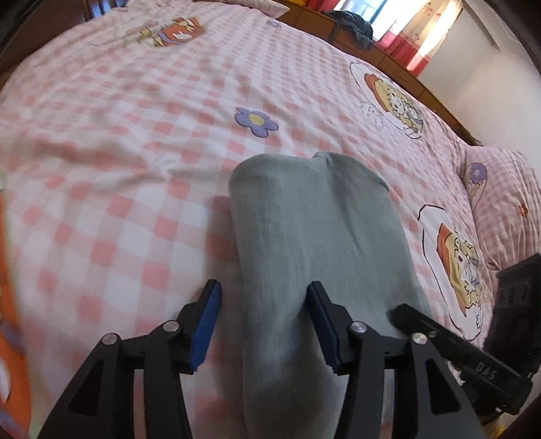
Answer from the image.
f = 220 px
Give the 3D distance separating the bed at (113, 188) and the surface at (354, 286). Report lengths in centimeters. about 18.3cm
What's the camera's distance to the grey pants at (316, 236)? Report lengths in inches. about 5.1in
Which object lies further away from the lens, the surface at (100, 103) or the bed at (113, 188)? the surface at (100, 103)
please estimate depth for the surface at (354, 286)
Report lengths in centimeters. about 13.2cm
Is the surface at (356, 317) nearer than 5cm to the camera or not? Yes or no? no
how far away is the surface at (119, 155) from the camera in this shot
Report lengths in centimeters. about 13.5cm
